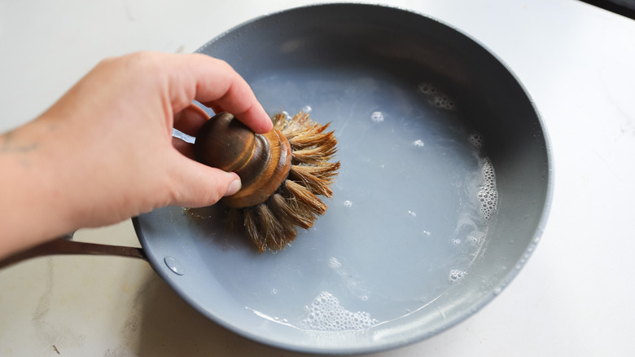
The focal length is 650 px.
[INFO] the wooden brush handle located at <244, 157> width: 2.0 inches.
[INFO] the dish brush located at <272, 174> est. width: 3.1 inches.
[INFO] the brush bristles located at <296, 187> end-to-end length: 3.1 inches.
